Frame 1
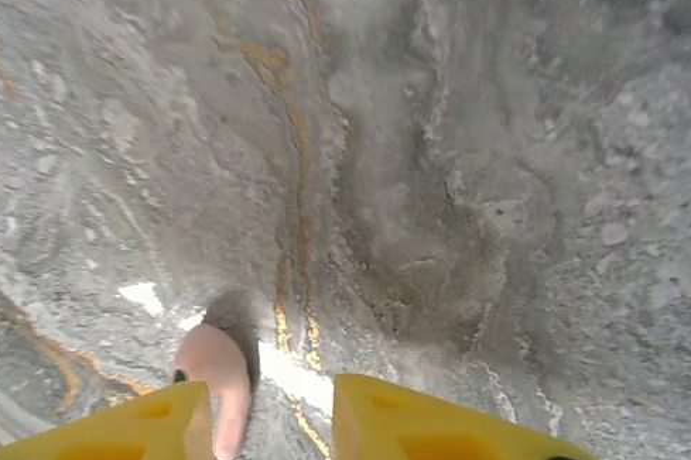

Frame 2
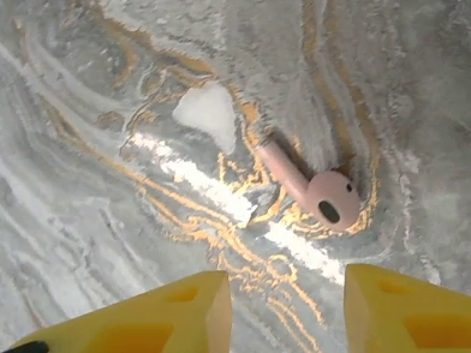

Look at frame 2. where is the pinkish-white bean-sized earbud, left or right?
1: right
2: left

1

